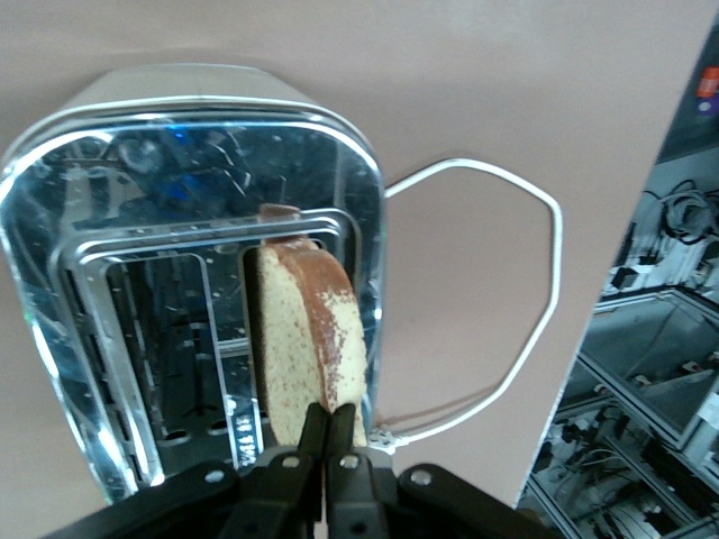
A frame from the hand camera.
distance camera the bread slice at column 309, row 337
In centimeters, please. Looks like 15.3 cm.
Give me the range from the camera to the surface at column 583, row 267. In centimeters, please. 54.3 cm or so.
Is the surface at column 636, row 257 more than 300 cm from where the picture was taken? No
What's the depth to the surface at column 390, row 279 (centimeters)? The depth is 44.5 cm.
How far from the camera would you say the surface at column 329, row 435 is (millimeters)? About 136 mm from the camera.
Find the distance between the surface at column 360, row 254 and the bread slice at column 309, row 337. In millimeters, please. The distance is about 61 mm.
